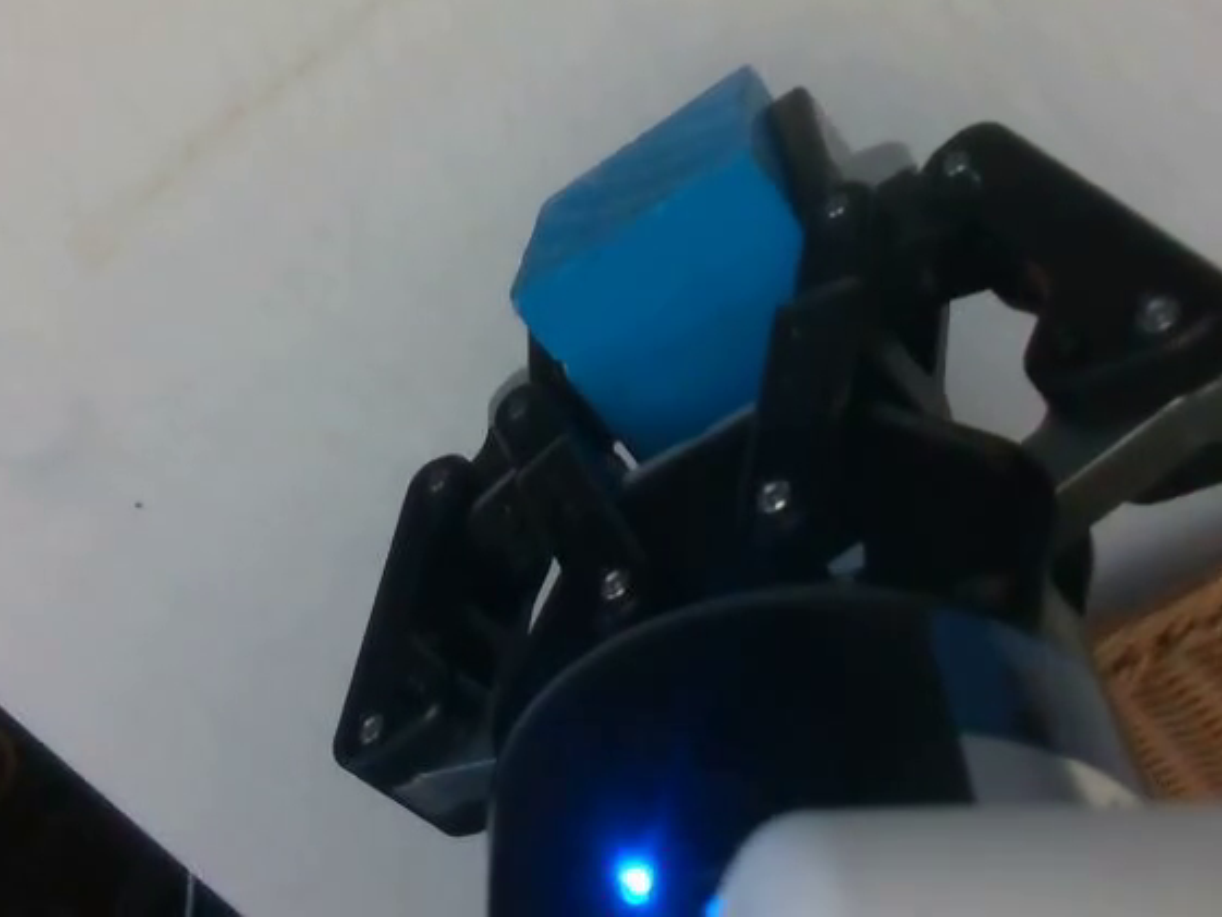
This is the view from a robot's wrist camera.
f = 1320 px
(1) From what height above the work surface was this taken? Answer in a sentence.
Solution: The camera is 0.402 m above the work surface.
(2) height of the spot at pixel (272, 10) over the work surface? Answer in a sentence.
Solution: The spot at pixel (272, 10) is 0.000 m above the work surface.
